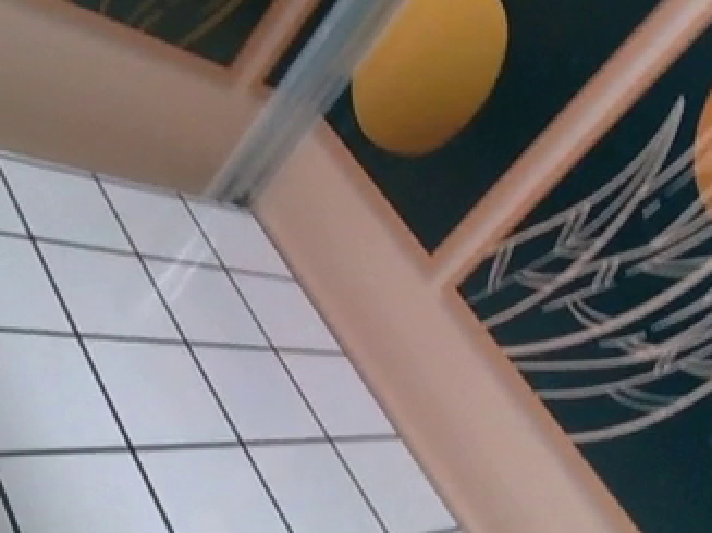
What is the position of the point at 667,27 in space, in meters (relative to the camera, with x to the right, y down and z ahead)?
(0.246, -0.187, 0.721)

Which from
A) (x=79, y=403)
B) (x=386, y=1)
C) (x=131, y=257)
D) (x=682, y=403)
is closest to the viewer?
(x=79, y=403)

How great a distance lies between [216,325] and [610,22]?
1.356ft

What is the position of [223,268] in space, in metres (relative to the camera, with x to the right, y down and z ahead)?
(-0.123, 0.003, 0.796)

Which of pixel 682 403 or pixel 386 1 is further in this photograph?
pixel 386 1

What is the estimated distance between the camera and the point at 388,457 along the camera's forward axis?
2.406ft

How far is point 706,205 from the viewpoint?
2.232ft

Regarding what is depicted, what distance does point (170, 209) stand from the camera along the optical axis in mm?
817

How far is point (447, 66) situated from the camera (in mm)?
849

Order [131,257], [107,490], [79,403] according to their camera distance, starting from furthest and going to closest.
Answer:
1. [131,257]
2. [79,403]
3. [107,490]

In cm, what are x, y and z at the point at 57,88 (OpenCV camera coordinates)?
(-26.8, -15.9, 77.7)

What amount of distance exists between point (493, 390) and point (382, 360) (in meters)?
0.121

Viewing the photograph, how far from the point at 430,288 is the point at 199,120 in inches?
11.71

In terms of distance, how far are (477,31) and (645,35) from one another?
0.161 m

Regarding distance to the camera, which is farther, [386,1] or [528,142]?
[386,1]

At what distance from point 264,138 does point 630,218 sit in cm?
40.9

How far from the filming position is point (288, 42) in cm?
89.8

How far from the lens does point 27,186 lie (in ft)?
2.265

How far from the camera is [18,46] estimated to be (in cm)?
73.0

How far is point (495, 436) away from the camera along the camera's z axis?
76.0 centimetres

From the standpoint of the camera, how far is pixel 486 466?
0.759 meters

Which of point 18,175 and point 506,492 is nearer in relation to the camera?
point 18,175

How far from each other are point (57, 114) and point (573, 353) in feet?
1.662
